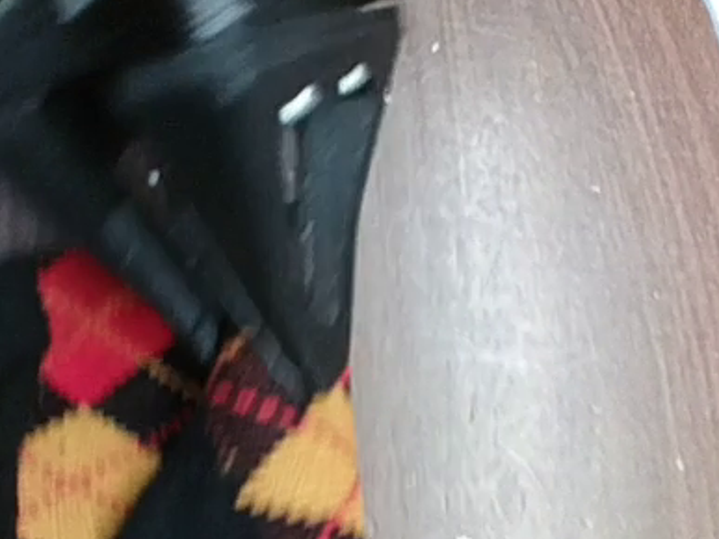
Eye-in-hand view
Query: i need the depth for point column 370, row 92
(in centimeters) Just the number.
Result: 12.1
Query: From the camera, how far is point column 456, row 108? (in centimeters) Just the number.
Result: 17.9
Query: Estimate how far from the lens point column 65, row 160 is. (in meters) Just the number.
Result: 0.090
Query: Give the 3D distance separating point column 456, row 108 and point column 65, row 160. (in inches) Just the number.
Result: 4.7
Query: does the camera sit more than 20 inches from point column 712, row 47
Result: No.
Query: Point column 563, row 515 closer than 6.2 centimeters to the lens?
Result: No.
